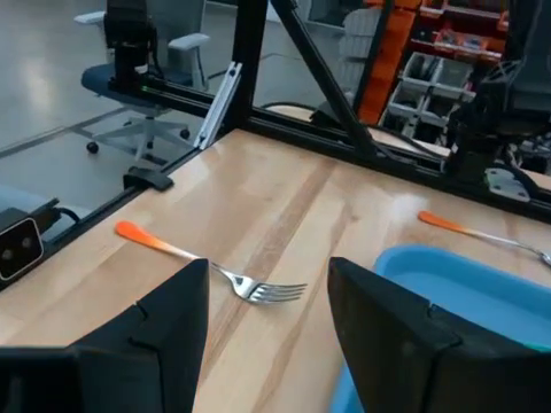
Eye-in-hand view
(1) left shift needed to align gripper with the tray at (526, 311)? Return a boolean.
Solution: false
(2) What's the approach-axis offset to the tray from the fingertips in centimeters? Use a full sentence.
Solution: Moving straight along its axis, the tool tip reaches the level of the tray after 20.2 cm.
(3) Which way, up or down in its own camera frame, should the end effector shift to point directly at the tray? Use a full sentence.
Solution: In image space, the end effector points at the tray after moving down.
